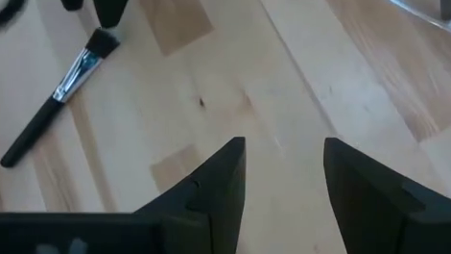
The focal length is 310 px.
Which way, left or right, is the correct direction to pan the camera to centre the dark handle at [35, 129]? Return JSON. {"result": "left"}
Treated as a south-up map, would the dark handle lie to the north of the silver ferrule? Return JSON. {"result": "yes"}
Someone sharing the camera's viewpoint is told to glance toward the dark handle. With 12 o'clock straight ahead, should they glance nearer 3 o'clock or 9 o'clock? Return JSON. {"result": "9 o'clock"}
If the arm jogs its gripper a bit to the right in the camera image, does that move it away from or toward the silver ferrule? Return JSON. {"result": "away from"}
